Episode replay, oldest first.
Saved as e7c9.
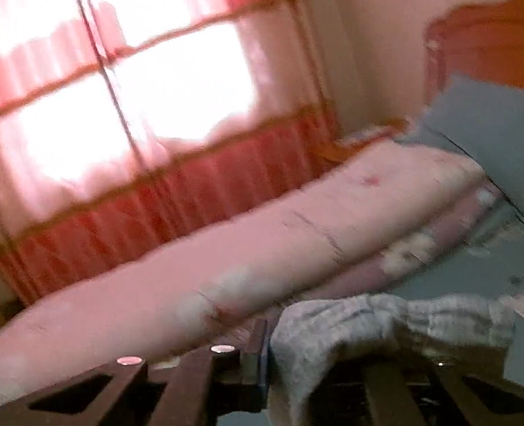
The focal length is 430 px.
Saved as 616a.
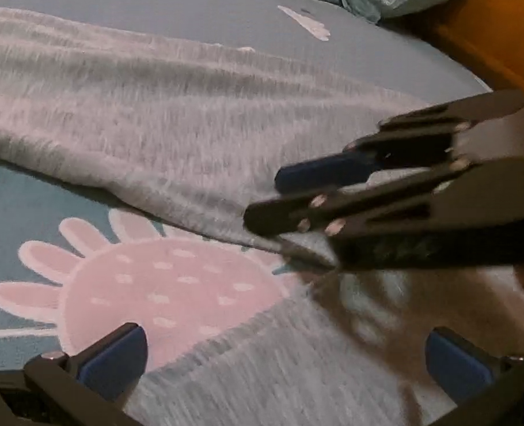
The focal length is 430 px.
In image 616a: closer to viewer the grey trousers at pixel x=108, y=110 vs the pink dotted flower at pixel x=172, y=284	the pink dotted flower
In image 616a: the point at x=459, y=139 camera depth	17 cm
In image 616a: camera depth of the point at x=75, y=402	7 cm
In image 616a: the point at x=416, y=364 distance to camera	17 cm
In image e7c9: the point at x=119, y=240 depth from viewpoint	232 cm
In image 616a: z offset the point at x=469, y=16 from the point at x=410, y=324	69 cm
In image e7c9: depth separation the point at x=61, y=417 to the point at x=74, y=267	222 cm
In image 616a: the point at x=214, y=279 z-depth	18 cm
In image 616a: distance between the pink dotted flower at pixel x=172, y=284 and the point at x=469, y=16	102 cm
